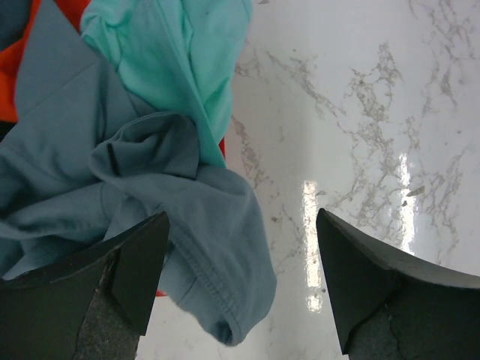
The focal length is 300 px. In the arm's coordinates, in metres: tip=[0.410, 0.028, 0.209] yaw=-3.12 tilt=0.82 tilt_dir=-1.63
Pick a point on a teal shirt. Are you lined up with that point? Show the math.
Teal shirt: pixel (172, 50)
Spot straight below the gripper: (235, 204)
Offset right in the picture ≈ -0.046 m
Offset up in the picture ≈ 0.118 m
Picture right, in the arm's axes = (cos(yaw), sin(yaw)) = (cos(-3.12), sin(-3.12)) = (-1.000, -0.022)
Picture up, in the arm's axes = (-sin(yaw), cos(yaw)) = (0.022, -1.000)
Move = offset right * picture right + offset up * picture up = -0.046 * (-1.000, -0.022) + 0.118 * (0.022, -1.000) = (0.049, -0.117) m
New position = tip + move = (0.410, 0.028) + (0.049, -0.117) = (0.459, -0.089) m
Length of the move = sqrt(0.049^2 + (-0.117)^2) = 0.127 m
Lined up (within 0.02 m)? 0.127 >= 0.02, so no
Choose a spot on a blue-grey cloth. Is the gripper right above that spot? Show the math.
Blue-grey cloth: pixel (94, 161)
Spot straight below the gripper: (235, 204)
Offset right in the picture ≈ -0.108 m
Offset up in the picture ≈ 0.030 m
Picture right, in the arm's axes = (cos(yaw), sin(yaw)) = (cos(-3.12), sin(-3.12)) = (-1.000, -0.022)
Picture up, in the arm's axes = (-sin(yaw), cos(yaw)) = (0.022, -1.000)
Move = offset right * picture right + offset up * picture up = -0.108 * (-1.000, -0.022) + 0.030 * (0.022, -1.000) = (0.109, -0.028) m
New position = tip + move = (0.410, 0.028) + (0.109, -0.028) = (0.519, 0.000) m
Length of the move = sqrt(0.109^2 + (-0.028)^2) = 0.113 m
Lined up (within 0.02 m)? 0.113 >= 0.02, so no
